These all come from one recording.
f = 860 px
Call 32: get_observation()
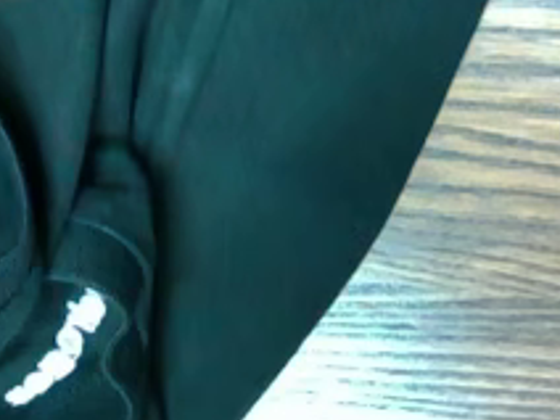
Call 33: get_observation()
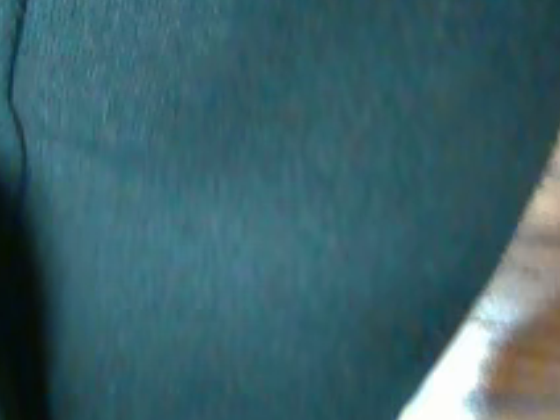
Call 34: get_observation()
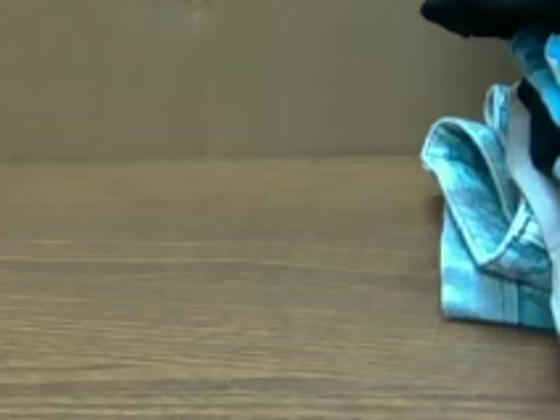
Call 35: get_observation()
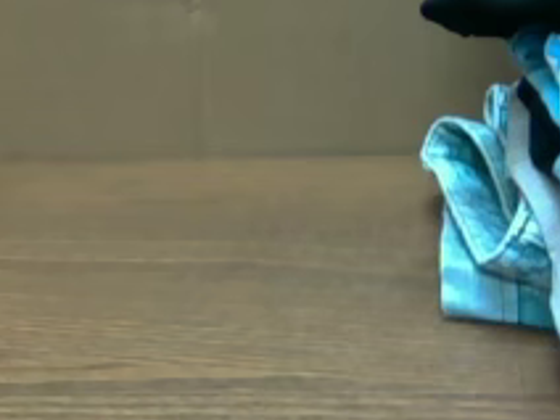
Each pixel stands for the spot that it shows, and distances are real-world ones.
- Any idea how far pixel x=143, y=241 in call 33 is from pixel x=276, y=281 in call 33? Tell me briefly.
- Somewhere around 0.016 m.
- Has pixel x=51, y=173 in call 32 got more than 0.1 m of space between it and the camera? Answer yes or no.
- Yes.
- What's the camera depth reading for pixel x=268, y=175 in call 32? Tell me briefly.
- Somewhere near 0.217 m.
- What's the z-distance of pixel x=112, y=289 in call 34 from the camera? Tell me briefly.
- Close to 0.483 m.
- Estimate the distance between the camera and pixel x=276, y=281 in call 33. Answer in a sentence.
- That's 0.102 m.
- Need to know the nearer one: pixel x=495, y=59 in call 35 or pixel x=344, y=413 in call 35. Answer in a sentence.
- Pixel x=344, y=413 in call 35 is the nearer one.
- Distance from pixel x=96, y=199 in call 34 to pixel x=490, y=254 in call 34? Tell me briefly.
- About 0.273 m, straight-line.
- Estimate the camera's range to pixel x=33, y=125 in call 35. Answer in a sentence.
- I'd estimate 0.641 m.
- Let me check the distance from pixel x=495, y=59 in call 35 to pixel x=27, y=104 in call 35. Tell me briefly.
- About 0.328 m apart.
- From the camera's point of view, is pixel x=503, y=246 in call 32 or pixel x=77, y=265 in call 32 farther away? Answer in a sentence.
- The farther one is pixel x=503, y=246 in call 32.
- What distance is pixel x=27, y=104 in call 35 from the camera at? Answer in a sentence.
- It's about 0.632 m away.
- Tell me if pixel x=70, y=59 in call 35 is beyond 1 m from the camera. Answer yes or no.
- No.
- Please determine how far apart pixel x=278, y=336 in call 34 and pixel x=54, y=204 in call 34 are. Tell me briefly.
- Around 0.219 m.
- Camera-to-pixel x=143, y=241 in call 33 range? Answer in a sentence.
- That's 0.103 m.
